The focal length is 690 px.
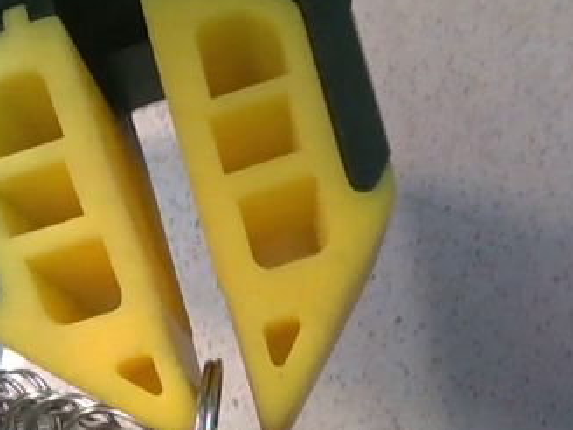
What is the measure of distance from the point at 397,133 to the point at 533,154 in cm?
7.9

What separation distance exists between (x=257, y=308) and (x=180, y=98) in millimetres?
29

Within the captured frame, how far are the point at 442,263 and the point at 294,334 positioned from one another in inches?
11.73

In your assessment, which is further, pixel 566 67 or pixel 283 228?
pixel 566 67

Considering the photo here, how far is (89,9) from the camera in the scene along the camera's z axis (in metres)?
0.115

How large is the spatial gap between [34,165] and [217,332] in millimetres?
271

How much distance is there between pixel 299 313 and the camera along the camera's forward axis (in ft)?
0.294

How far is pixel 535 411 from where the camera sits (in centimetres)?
32.8

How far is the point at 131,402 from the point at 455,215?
13.03 inches

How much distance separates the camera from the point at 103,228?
3.45 inches

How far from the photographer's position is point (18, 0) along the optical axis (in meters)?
0.091

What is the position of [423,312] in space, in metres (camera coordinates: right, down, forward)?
(0.069, 0.049, 0.360)

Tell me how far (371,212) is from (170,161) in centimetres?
34.5

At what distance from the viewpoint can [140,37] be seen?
0.422ft

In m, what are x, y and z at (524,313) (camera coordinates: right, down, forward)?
(0.118, 0.050, 0.360)

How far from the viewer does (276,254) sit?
0.098 metres

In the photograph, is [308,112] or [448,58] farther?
[448,58]

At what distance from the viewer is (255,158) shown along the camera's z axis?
9.6cm

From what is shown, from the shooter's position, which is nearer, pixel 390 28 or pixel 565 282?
pixel 565 282

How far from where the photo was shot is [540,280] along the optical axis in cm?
37.2

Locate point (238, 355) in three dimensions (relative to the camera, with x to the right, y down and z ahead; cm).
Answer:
(-2.4, 7.0, 34.1)

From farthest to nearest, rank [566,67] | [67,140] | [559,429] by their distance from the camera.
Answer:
[566,67] > [559,429] > [67,140]

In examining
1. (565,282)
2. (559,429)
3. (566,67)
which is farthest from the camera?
(566,67)
